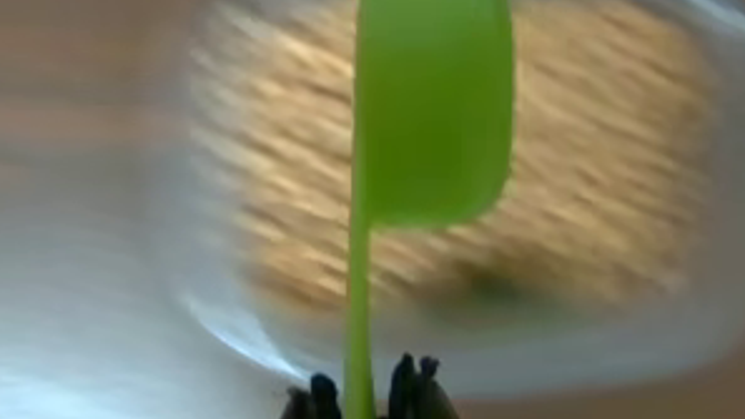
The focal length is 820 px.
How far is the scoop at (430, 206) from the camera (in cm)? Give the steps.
Physical size: about 2.0 cm
Opposite edges: (352, 203), (487, 209)
Size in pixels = sqrt((487 - 352)^2 + (209 - 203)^2) = 135 px
Distance from the camera = focal length * physical size / size in pixels = 820 * 2.0 / 135 = 12.1 cm
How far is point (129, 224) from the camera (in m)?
0.27
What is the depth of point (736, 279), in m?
0.29
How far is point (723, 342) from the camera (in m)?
0.31
